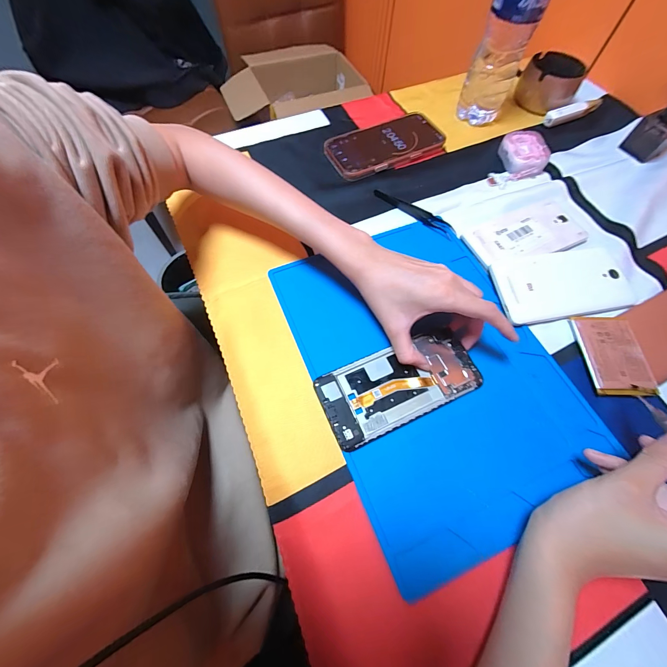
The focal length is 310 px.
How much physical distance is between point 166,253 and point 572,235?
1080 millimetres

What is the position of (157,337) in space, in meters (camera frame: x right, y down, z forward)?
(-0.170, 0.004, 0.295)

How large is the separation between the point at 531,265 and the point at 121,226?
1.311 feet

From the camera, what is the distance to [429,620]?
215 mm

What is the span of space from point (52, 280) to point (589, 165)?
63.9 cm

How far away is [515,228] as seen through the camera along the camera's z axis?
370 millimetres

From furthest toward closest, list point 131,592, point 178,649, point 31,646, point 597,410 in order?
point 597,410 → point 178,649 → point 131,592 → point 31,646

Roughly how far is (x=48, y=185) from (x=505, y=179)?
490mm

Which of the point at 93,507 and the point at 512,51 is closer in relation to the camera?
the point at 93,507

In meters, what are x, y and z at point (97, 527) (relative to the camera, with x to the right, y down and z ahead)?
(-0.156, 0.128, 0.202)

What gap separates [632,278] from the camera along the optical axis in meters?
0.349

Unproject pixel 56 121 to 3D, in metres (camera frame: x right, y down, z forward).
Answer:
(-0.183, -0.140, 0.203)

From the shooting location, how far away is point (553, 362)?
0.308 metres

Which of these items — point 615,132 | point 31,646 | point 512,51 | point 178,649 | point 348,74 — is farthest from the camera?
point 348,74

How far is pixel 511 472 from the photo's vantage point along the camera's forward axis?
263 millimetres

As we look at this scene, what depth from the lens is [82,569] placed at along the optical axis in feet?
0.597

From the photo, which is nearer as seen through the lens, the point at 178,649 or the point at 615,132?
the point at 178,649

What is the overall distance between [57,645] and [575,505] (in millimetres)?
311

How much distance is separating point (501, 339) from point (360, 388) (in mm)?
154

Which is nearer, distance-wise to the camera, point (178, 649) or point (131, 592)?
point (131, 592)

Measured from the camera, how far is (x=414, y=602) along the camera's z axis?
0.731 ft

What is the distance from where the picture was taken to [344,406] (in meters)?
0.276

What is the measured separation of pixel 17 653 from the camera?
0.142 metres
